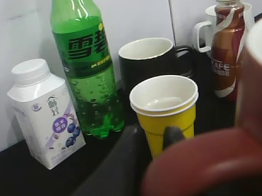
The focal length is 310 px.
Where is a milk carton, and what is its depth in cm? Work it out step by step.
Position in the image: (44, 111)
Opposite edges: (26, 61), (63, 160)
Size in pixels = sqrt((63 - 26)^2 + (160 - 61)^2) = 106 px
True size: about 12.6 cm
Distance = focal length * true size / size in pixels = 310 * 12.6 / 106 = 36.8 cm
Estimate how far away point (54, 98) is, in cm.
35.7
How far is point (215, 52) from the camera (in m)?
0.423
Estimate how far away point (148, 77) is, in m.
0.419
